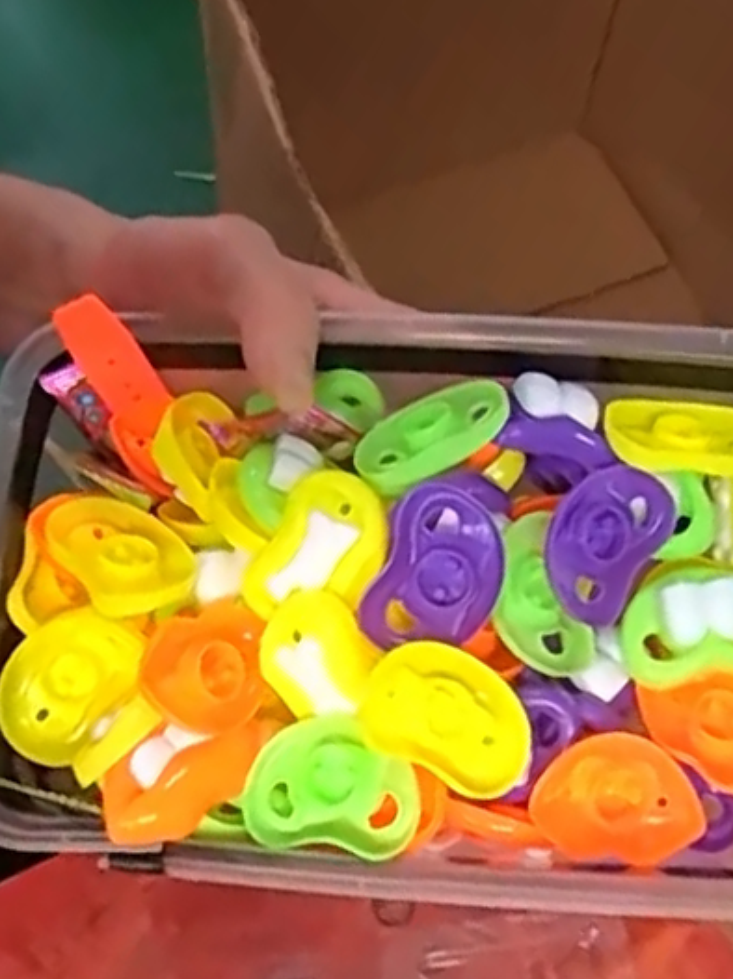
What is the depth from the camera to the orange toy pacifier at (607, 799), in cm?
26.7
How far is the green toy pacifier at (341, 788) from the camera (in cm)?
27.2
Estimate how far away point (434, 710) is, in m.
0.257
